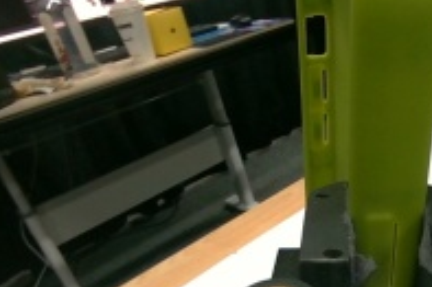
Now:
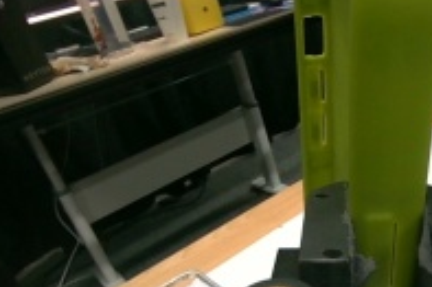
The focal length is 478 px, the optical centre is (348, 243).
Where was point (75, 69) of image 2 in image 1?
[38, 90]
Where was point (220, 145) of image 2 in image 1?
[192, 164]
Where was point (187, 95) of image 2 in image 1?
[158, 114]
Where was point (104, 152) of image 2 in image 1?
[72, 172]
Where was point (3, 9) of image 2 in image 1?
out of view
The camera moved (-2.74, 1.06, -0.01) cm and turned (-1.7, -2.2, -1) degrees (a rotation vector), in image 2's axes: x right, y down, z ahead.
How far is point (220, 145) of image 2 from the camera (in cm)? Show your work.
Match in image 1: (192, 164)
Lens distortion: small
Corrected for the turn = (192, 164) rotated by (1.7, 2.2, 1) degrees = (213, 148)
Disparity in x = 213 - 220 = -7 px, too small to triangulate
Estimated depth ≈ 191.0 cm
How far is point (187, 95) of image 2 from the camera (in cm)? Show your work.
Match in image 1: (158, 114)
Lens distortion: small
Corrected for the turn = (158, 114) rotated by (1.7, 2.2, 1) degrees = (180, 97)
Disparity in x = 180 - 187 = -7 px, too small to triangulate
Estimated depth ≈ 182.8 cm
